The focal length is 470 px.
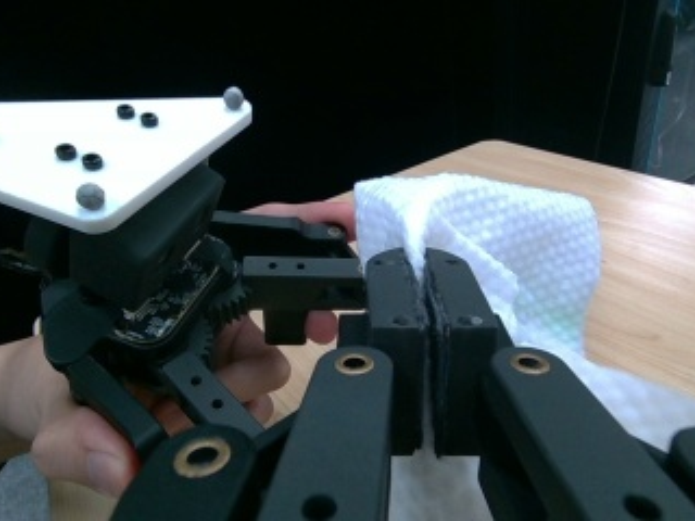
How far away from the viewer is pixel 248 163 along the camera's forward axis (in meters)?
1.120

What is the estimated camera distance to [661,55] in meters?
1.242

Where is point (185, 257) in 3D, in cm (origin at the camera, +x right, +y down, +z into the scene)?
(-5.5, -0.1, 16.6)

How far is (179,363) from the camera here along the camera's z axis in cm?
14.7

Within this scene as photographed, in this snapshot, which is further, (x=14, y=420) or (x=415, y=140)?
(x=415, y=140)

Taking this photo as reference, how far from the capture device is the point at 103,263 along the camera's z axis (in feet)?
0.431

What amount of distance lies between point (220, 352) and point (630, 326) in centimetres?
27.0

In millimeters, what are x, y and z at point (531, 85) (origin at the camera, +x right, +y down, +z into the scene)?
(546, -520, 1368)

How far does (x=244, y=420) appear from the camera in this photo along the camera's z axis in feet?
0.448

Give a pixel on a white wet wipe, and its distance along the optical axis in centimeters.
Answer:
[502,242], 12.4 centimeters

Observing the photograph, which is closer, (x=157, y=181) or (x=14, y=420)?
(x=157, y=181)

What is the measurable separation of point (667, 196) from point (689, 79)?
138.1 cm

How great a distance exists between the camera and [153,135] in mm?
125

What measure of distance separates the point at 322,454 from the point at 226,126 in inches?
4.14

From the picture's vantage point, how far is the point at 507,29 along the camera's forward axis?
133.6 cm

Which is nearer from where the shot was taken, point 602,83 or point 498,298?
point 498,298

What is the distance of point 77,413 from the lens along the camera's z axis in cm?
14.4

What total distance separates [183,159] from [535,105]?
4.829 ft
